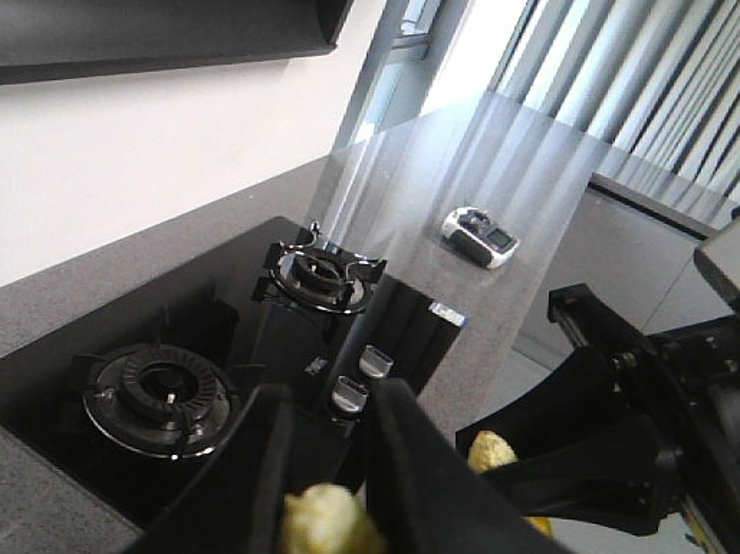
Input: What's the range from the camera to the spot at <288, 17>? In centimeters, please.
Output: 107
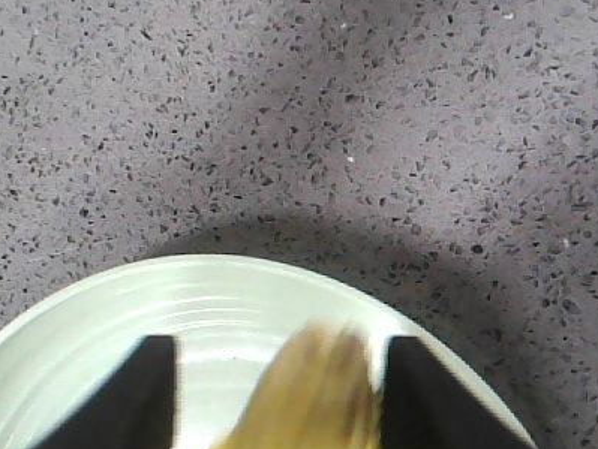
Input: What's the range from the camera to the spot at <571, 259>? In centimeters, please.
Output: 20
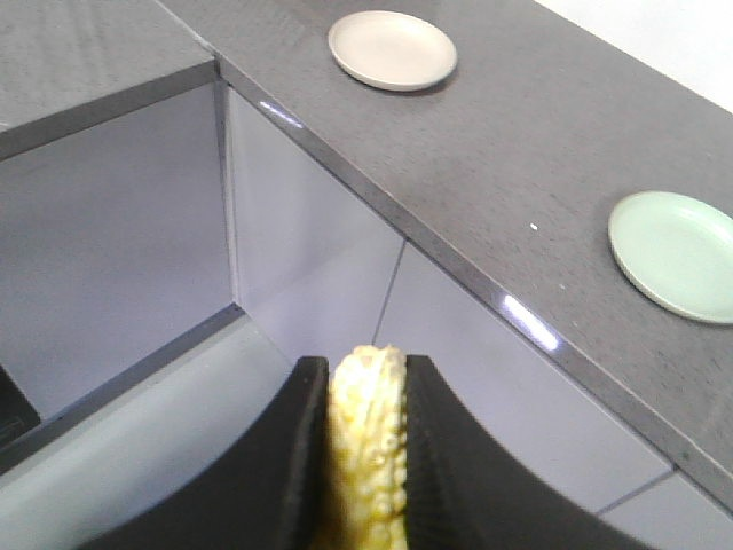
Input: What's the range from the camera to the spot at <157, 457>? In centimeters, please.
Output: 127
